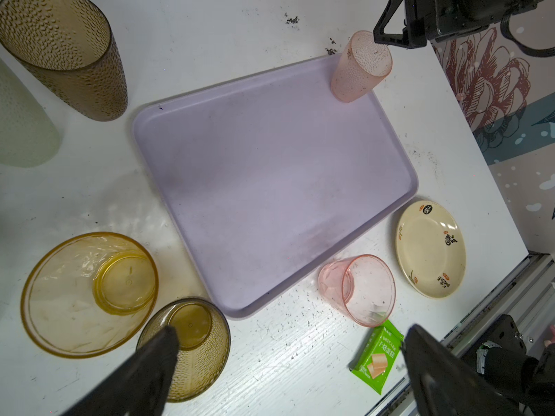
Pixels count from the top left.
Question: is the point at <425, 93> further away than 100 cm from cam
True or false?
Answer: False.

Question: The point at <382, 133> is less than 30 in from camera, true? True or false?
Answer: True.

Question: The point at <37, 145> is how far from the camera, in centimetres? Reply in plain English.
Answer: The point at <37, 145> is at a depth of 24.0 cm.

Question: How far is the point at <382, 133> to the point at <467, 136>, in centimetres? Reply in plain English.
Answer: A string stretched from the point at <382, 133> to the point at <467, 136> would measure 23.7 cm.

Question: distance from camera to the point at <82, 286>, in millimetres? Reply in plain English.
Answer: Seen from the camera, the point at <82, 286> lies at a depth of 248 mm.

